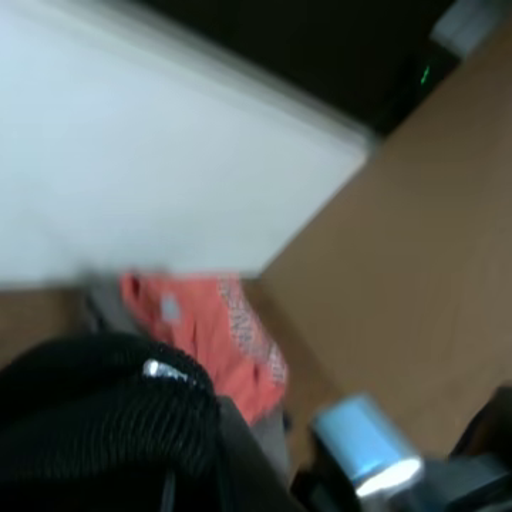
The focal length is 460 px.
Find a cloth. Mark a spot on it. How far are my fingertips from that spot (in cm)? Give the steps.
Where the fingertips would meet: at (192, 420), depth ≈ 9.5 cm
Cloth: at (195, 313), depth ≈ 59.9 cm
Forward = object depth − fingertip depth = 59.9 − 9.5 = 50.4 cm
Right of the fingertips ≈ -0.1 cm
Down from the fingertips ≈ 4.0 cm
Distance = √(forward² + right² + down²) = √(50.4² + (-0.1)² + 4.0²) = 50.6 cm
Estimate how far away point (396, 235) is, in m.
0.856
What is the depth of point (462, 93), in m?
0.769
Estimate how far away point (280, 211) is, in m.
0.889
